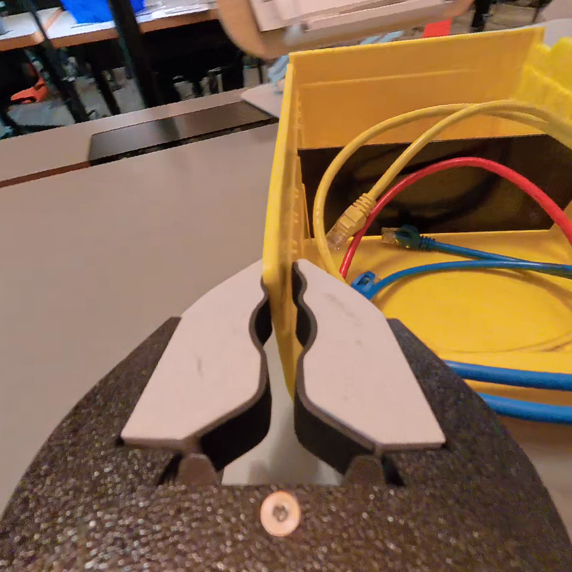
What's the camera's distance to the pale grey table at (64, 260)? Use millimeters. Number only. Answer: 286
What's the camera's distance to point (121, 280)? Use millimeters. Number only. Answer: 261
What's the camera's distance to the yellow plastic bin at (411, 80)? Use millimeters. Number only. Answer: 301
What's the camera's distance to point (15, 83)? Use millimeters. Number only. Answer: 1357
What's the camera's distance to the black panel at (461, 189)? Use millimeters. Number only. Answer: 237
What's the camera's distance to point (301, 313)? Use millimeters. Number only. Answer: 100
